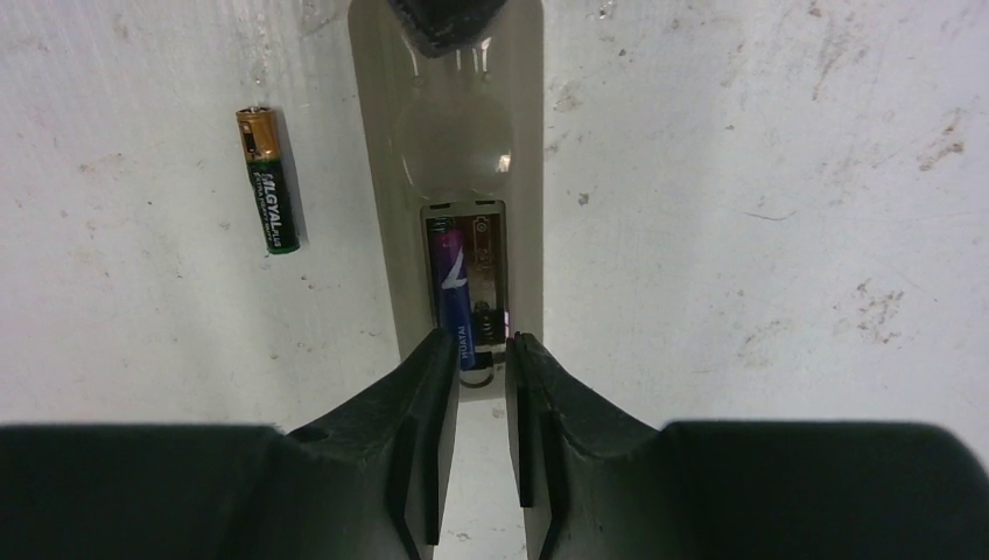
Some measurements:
Which direction would be a mistaken instruction for sliding from the green-and-black battery seen at <255, 119> over to the purple battery seen at <444, 236> in this image, left or right? Return JSON.
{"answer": "left"}

In a left-right mirrored copy of this photo, which side shows the green-and-black battery seen at <255, 119>, left or right? Return JSON.
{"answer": "right"}

